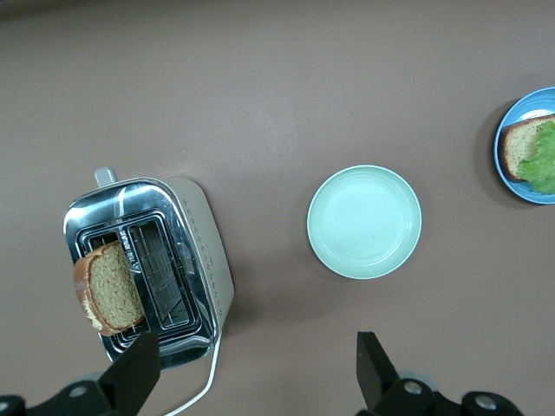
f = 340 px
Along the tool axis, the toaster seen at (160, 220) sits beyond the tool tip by 25.2 centimeters.
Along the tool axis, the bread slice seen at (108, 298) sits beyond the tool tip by 22.6 centimeters.
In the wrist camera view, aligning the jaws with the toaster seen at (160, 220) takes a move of 13.7 centimeters left and 2.9 centimeters up.
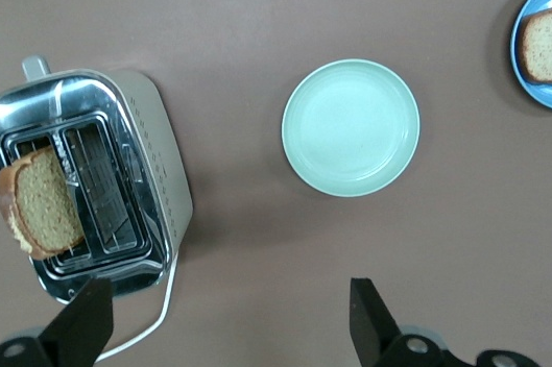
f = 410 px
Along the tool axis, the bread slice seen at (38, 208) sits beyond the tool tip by 23.0 centimeters.
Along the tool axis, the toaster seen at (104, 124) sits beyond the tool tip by 25.0 centimeters.
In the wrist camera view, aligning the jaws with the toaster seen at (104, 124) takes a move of 14.5 centimeters left and 5.0 centimeters up.
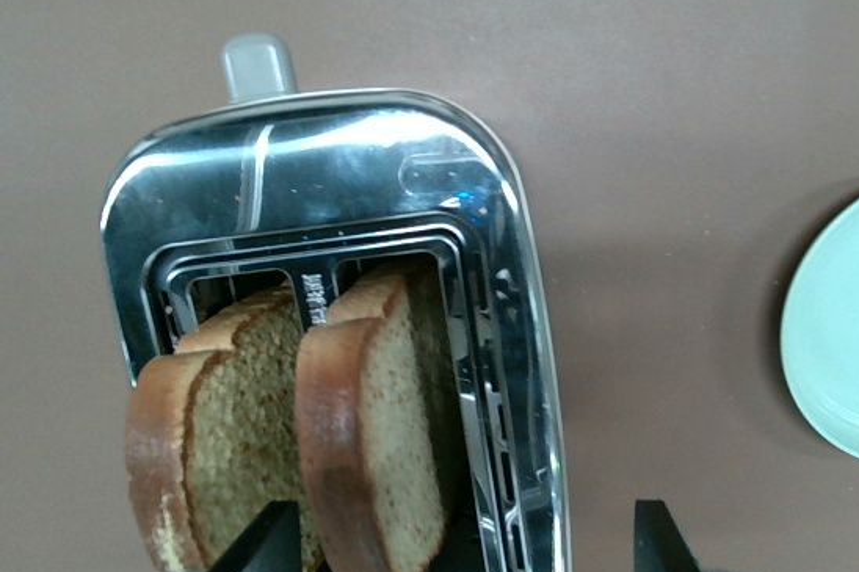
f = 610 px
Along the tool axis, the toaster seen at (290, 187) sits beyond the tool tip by 4.3 centimeters.
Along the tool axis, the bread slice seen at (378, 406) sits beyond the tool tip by 2.5 centimeters.
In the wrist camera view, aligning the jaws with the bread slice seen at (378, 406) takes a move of 2.9 centimeters left and 2.3 centimeters up.
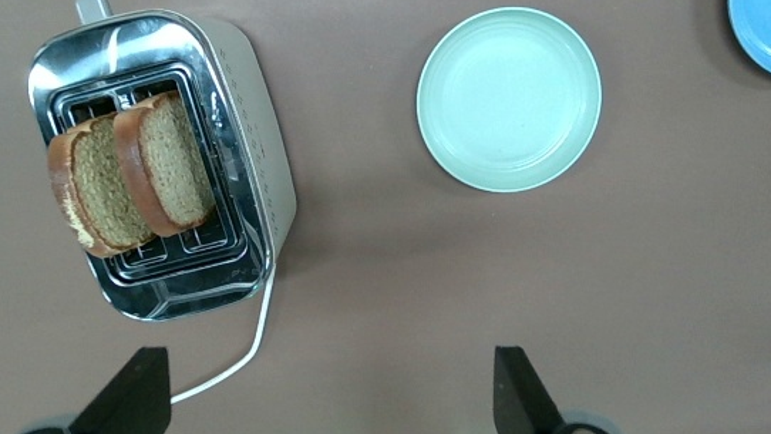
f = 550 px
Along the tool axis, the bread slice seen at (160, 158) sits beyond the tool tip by 24.7 centimeters.
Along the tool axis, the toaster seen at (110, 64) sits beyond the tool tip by 26.4 centimeters.
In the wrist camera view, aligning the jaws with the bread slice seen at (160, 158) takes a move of 14.5 centimeters left and 3.4 centimeters up.
